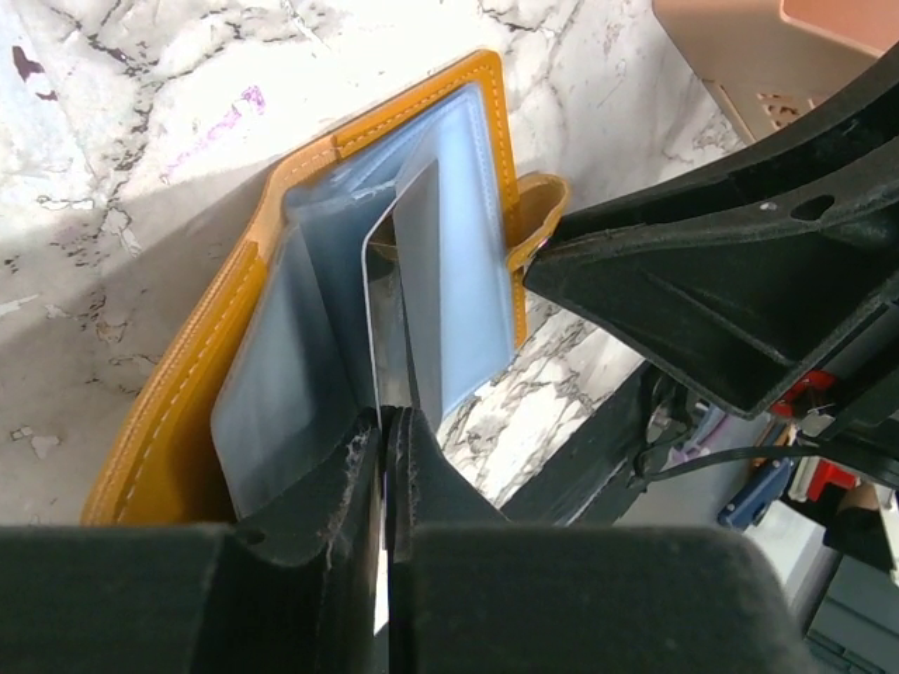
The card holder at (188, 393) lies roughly 58 mm from the fingertips.
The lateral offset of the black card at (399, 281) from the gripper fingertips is 2 mm right.
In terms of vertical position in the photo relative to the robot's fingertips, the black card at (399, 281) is further up.
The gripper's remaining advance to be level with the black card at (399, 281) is 19 mm.
